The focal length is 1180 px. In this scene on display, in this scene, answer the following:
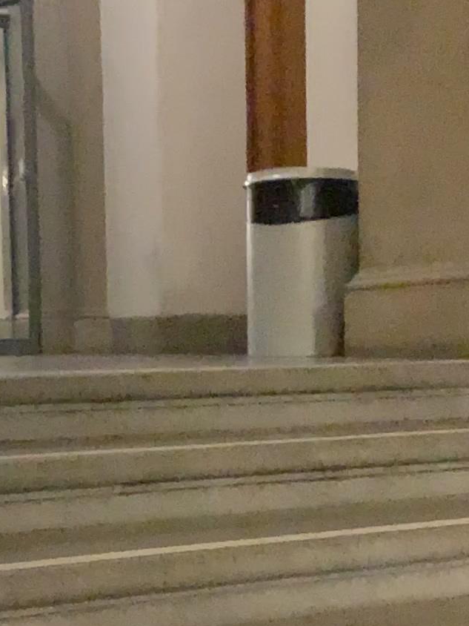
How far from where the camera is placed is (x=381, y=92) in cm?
407

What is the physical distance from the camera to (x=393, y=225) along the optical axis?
159 inches

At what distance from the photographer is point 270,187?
15.2 ft

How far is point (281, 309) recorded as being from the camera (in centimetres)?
456

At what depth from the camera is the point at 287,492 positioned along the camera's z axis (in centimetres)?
256

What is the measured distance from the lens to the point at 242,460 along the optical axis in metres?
2.68

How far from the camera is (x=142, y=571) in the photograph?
2178mm

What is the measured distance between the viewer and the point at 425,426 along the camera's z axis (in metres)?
2.98

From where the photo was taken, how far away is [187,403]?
2885 mm
